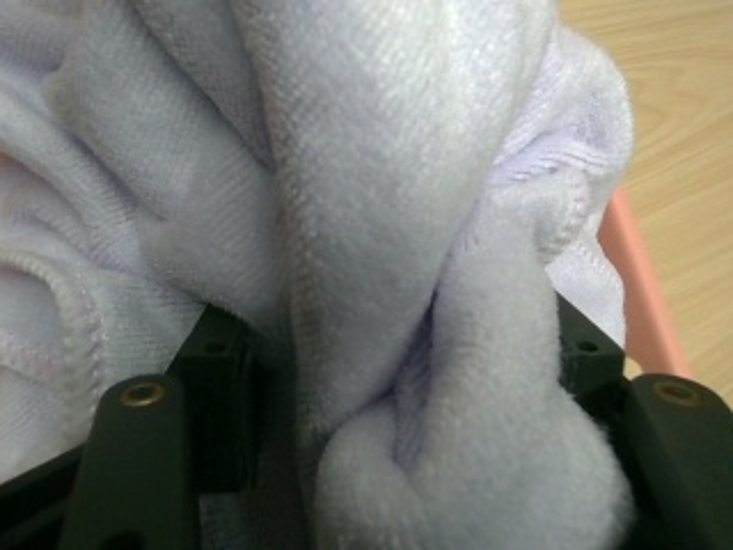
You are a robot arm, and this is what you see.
**Tell me how far into the scene the point at (289, 489) sits, measured from the camera. (in mm)**
87

**Tell me how far into the scene the point at (188, 207) sits, measured from the camera. (in mm)**
84

**Tell me how far into the scene the point at (33, 480) sits, measured from the camera. (in mm)**
61

**Tell me how far into the scene the point at (502, 67) sits, measured from the camera. (in mm)**
69

**Tell me how far into the scene the point at (340, 514) sits, measured from the camera. (in mm)**
60

